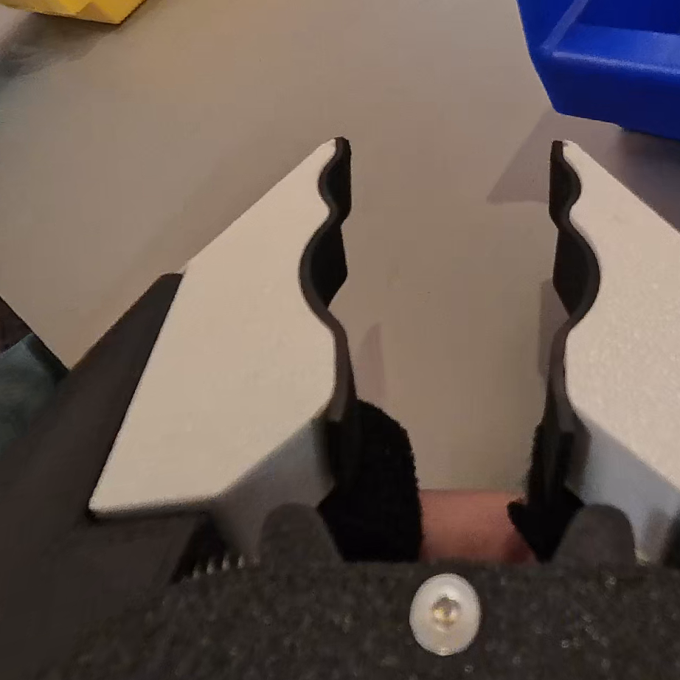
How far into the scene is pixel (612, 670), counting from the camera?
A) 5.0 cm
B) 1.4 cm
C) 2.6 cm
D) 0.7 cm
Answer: A)
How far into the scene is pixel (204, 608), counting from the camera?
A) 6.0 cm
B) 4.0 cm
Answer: A)
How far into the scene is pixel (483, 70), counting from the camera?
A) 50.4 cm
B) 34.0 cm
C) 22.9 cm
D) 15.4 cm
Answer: C)
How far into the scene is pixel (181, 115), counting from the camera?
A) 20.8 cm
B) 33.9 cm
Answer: B)
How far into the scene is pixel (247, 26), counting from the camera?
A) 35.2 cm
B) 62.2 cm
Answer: A)
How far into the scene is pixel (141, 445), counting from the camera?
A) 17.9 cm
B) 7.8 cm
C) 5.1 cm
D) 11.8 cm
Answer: B)
